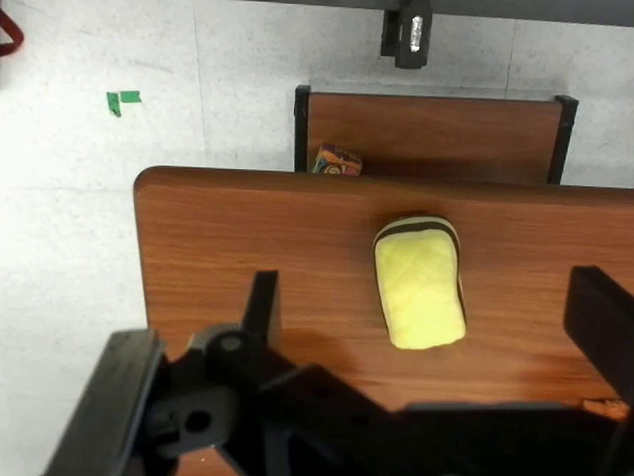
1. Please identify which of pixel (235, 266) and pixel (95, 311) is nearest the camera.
Pixel (235, 266).
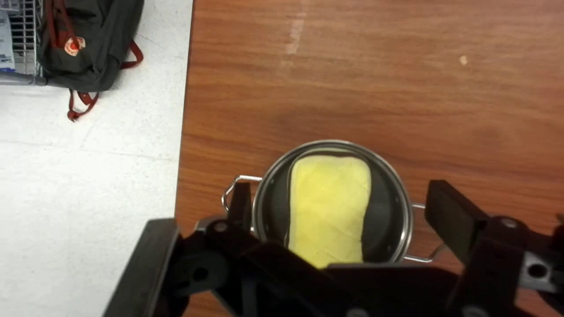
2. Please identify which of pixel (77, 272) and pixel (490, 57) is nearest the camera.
Pixel (490, 57).
